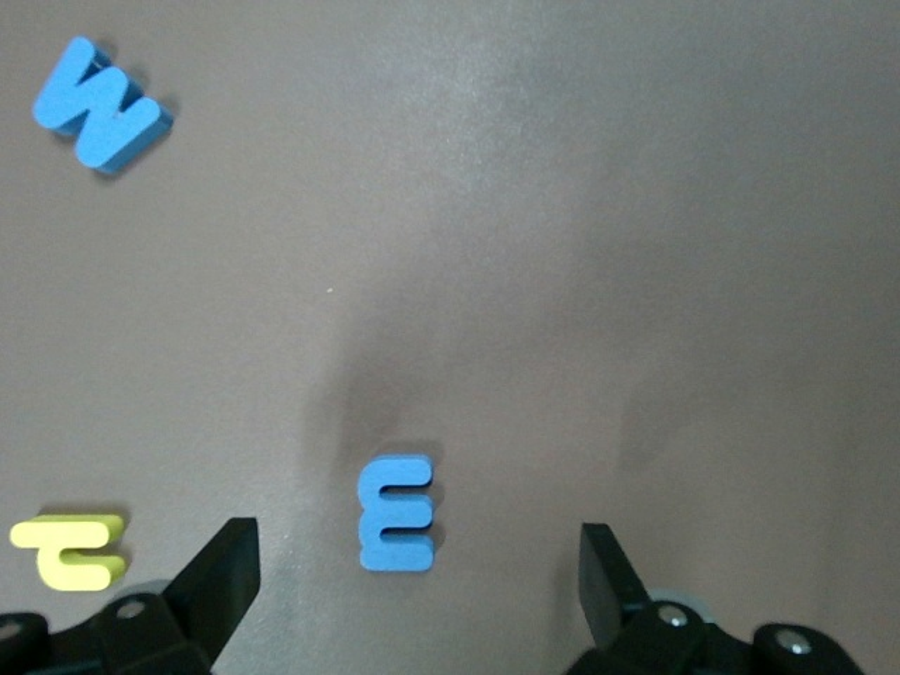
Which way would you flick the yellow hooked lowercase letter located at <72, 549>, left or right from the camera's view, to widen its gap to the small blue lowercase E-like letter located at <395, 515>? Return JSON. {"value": "left"}
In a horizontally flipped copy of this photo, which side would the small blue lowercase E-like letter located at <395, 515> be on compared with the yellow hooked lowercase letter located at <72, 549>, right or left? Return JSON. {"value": "left"}
